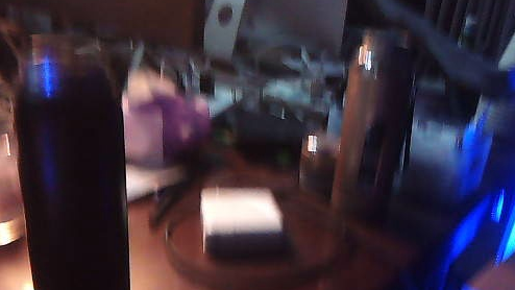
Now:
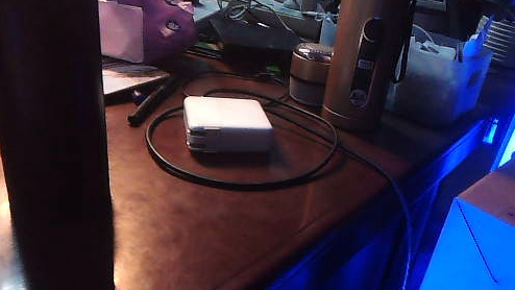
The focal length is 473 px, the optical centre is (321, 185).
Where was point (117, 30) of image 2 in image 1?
[140, 135]
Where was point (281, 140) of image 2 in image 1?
[292, 236]
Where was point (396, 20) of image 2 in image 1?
[397, 116]
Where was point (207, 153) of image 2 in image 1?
[223, 253]
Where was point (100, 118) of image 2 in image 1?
[124, 233]
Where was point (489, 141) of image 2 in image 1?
[498, 213]
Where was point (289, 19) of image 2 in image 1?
[298, 106]
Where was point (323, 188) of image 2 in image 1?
[334, 280]
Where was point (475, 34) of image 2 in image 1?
[474, 122]
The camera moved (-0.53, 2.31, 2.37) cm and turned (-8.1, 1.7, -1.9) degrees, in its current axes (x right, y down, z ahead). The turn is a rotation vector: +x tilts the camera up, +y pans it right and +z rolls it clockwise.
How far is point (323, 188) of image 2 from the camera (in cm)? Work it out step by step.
In image 1: (334, 280)
Lens distortion: small
Without the rotation = (334, 280) rotated by (8.1, -1.7, 1.9) degrees = (318, 212)
Disparity in y = 212 − 188 = 24 px
Pixels from centre = 212 − 185 = 27 px
Depth = (focal length × move down − pixels from centre × move ahead) / disparity = (473 × 2.31 − 27 × 2.37) / 24 = (1092.63 − 63.99) / 24 = 1028.64 / 24 = 42.9 cm
